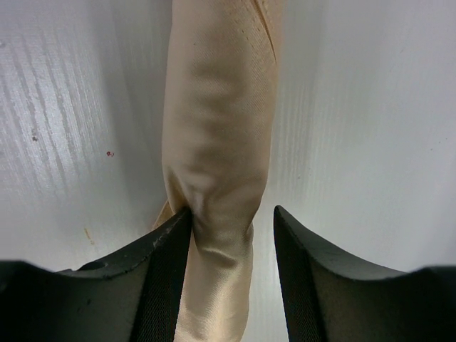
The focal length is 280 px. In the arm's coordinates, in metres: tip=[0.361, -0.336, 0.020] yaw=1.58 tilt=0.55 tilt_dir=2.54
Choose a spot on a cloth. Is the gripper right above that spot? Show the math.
Cloth: pixel (224, 53)
Going straight down, the gripper lands at: (228, 207)
Gap right in the image ≈ -0.005 m
Gap up in the image ≈ 0.076 m
Image right, in the arm's axes = (cos(yaw), sin(yaw)) = (cos(1.58), sin(1.58)) = (-0.009, 1.000)
Image up, in the arm's axes = (-sin(yaw), cos(yaw)) = (-1.000, -0.009)
Move = gap right × image right + gap up × image up = -0.005 × (-0.009, 1.000) + 0.076 × (-1.000, -0.009) = (-0.076, -0.006) m
Target = tip + move = (0.361, -0.336) + (-0.076, -0.006) = (0.285, -0.342) m
Length of the move = √((-0.076)² + (-0.006)²) = 0.076 m
Lined up (within 0.02 m)? 0.076 ≥ 0.02, so no
